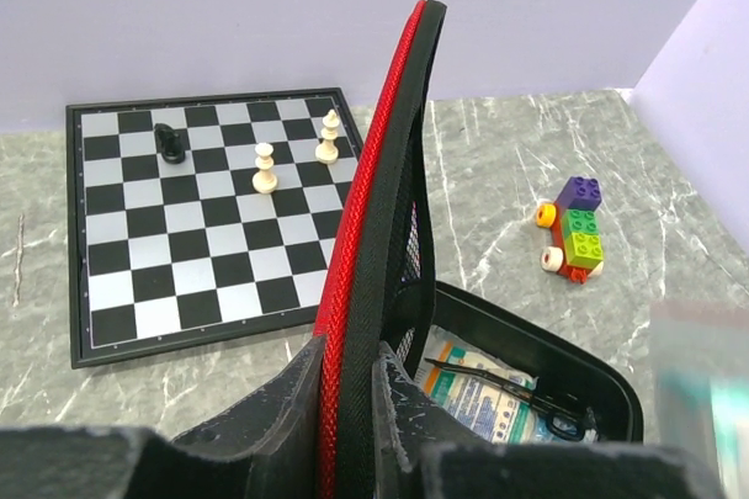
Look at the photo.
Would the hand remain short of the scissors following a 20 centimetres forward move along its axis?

no

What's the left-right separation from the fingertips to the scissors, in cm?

right: 17.3 centimetres

